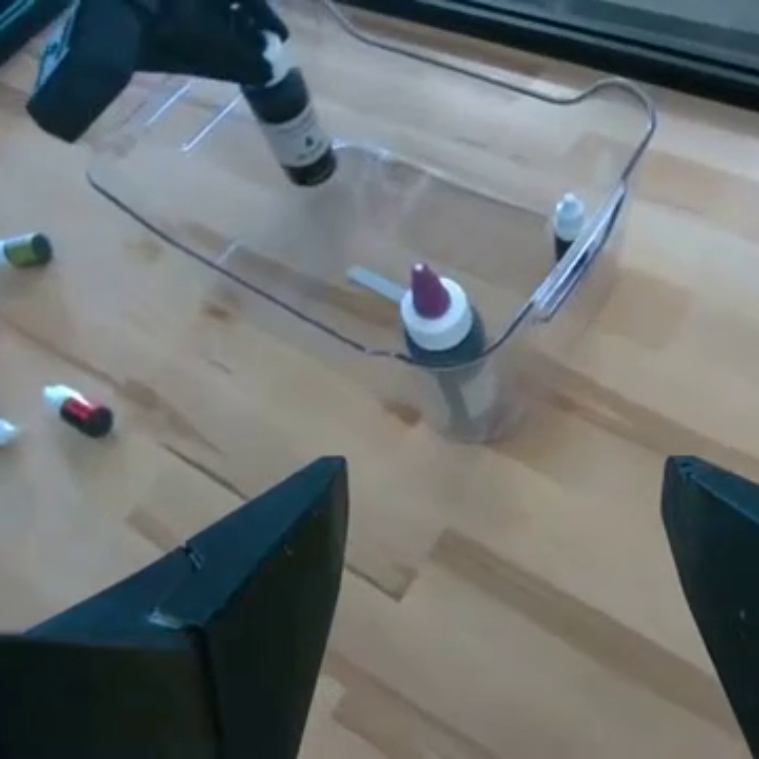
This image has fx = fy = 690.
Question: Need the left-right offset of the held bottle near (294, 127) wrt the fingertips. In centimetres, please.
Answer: Roughly 10.5 cm left for the held bottle near (294, 127).

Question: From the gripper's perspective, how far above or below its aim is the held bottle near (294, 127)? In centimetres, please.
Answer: Shift 5.1 cm up to line up.

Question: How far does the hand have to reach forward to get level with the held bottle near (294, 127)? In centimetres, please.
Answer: Estimated 32.9 cm.

